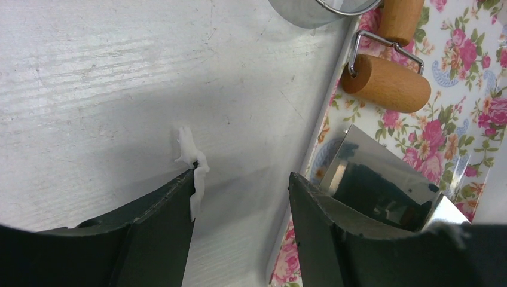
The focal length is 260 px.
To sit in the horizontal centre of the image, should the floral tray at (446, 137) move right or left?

left

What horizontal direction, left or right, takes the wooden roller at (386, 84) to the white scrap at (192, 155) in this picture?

left

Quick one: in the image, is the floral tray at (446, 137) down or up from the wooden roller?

down

